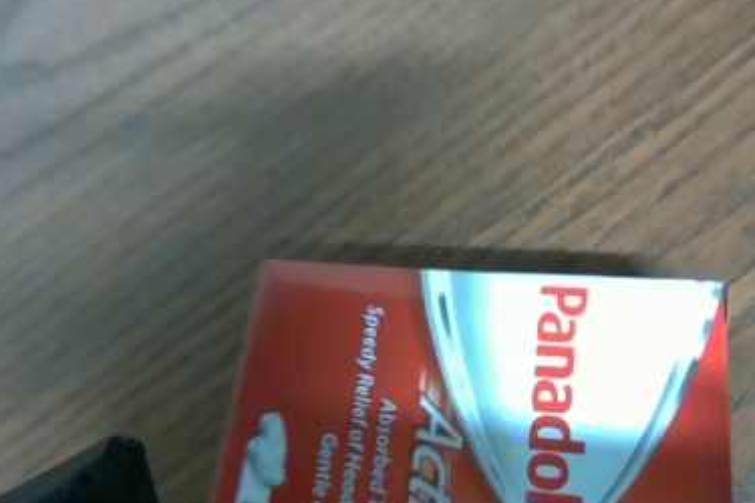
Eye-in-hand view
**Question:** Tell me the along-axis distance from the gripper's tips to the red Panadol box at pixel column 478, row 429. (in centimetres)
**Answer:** About 1.3 centimetres.

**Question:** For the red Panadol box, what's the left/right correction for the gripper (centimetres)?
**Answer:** 0.6 centimetres to the right.

